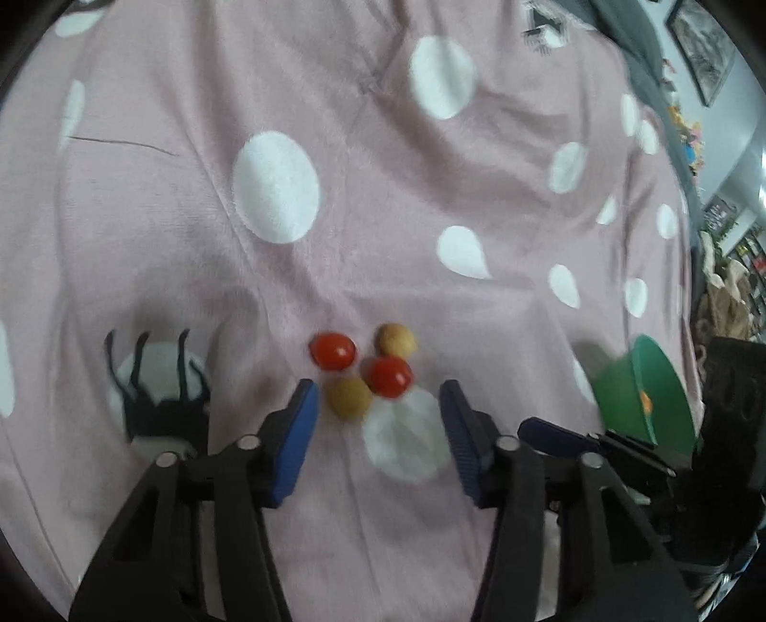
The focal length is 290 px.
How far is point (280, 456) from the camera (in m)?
0.077
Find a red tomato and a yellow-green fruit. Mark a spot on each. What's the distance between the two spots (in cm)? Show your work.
Red tomato: pixel (333, 350), depth ≈ 18.7 cm
Yellow-green fruit: pixel (349, 396), depth ≈ 17.5 cm
Difference across the image ≈ 2.9 cm
Depth difference = 18.7 - 17.5 = 1.2 cm
Distance = √(difference across the image² + depth difference²) = √(2.9² + 1.2²) = 3.1 cm
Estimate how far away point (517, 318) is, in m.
0.263
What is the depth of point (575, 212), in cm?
34.3
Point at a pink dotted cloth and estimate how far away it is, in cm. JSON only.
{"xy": [262, 175], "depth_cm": 15.4}
